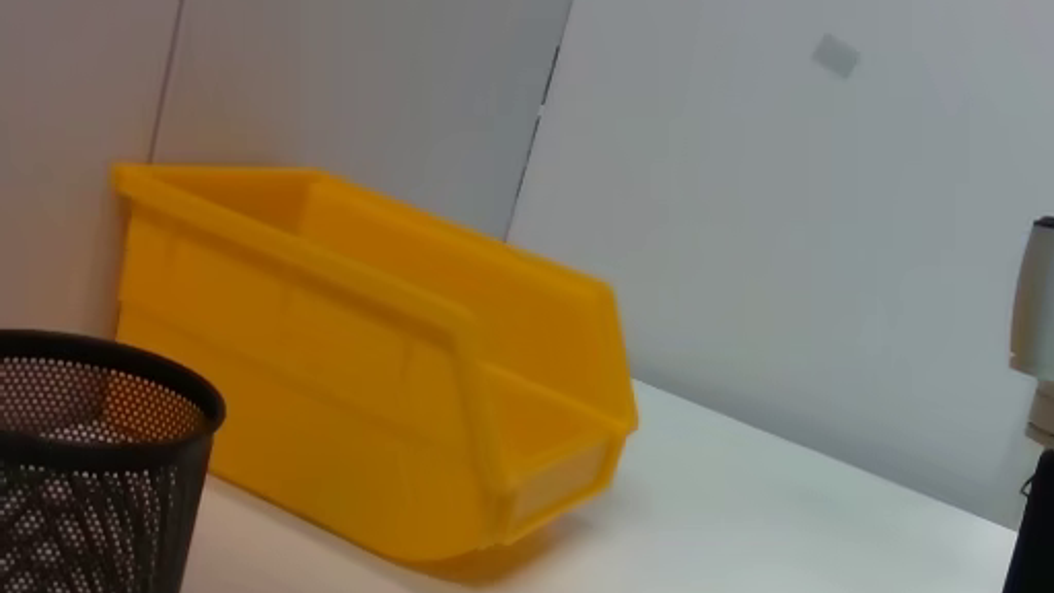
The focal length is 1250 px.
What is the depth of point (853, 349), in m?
0.879
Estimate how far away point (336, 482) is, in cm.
53.0
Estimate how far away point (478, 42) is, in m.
0.799
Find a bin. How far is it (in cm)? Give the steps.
Location: (369, 369)
Edges: (118, 274), (617, 467)
Apparent span = √((617 - 118)² + (467 - 274)²) = 535 px
True span ≈ 24.0 cm
Distance from the camera = focal length × true span / apparent span = 1250 × 24.0 / 535 = 56.1 cm
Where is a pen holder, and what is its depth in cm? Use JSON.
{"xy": [85, 575], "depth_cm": 33.8}
